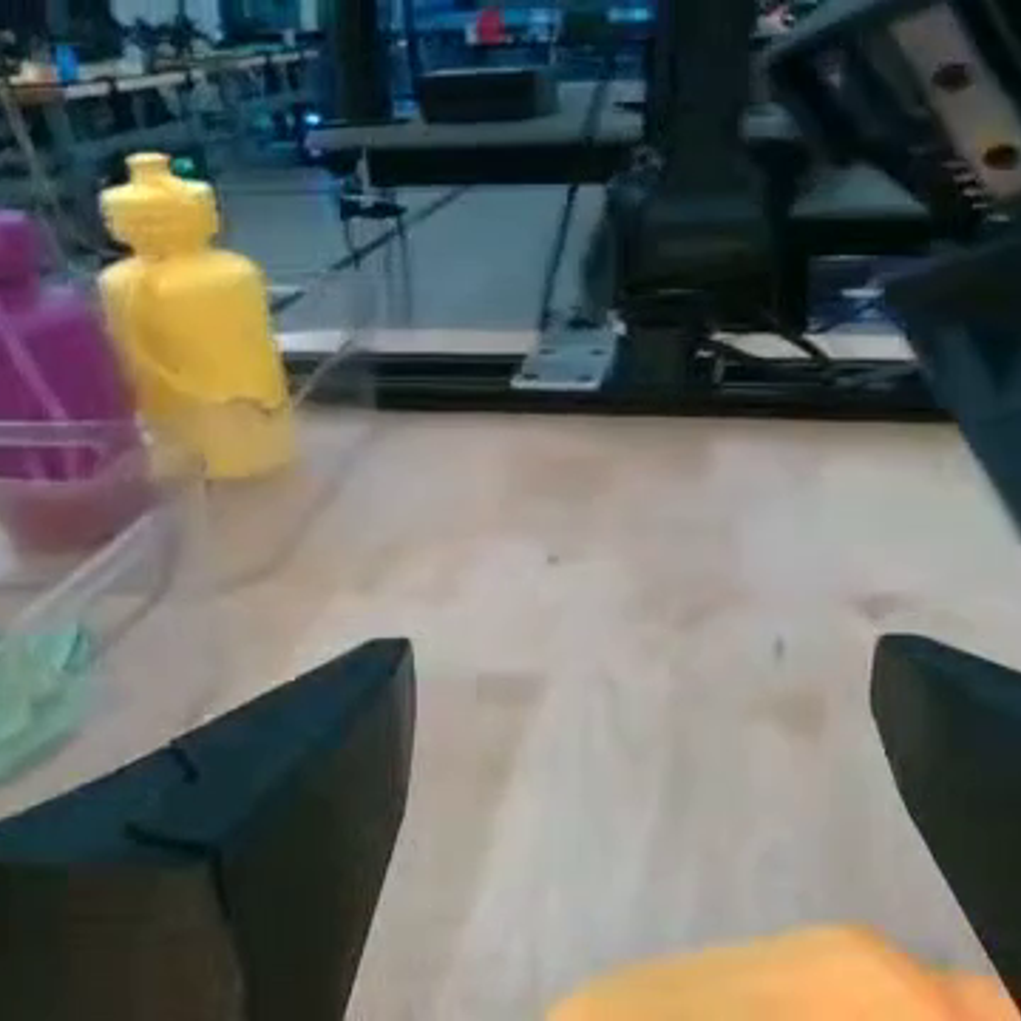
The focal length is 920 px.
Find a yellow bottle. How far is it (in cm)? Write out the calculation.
Position in the image: (185, 293)
Opposite edges: (155, 154), (224, 478)
Size in pixels = √((224 − 155)² + (478 − 154)²) = 331 px
Actual size ≈ 18.5 cm
Depth = focal length × actual size ÷ size in pixels = 920 × 18.5 ÷ 331 = 51.4 cm
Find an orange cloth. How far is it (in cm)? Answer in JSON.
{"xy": [821, 974], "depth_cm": 24.9}
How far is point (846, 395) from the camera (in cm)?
60.2
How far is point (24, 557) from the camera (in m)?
0.489
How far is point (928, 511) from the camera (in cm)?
51.0
